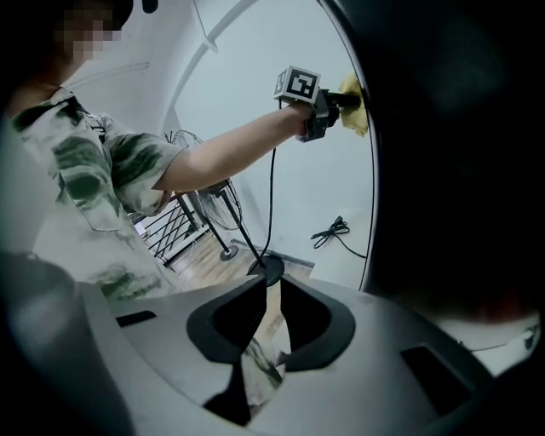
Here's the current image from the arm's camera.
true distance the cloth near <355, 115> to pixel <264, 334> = 50.9 inches
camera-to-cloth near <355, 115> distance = 9.0 inches
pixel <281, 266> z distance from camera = 49.0 inches
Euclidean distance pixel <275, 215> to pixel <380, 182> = 37.8 inches
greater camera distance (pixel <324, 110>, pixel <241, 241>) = Pixel <241, 241>
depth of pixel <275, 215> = 40.7 inches
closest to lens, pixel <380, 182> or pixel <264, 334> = Pixel <380, 182>
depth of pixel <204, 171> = 9.3 inches
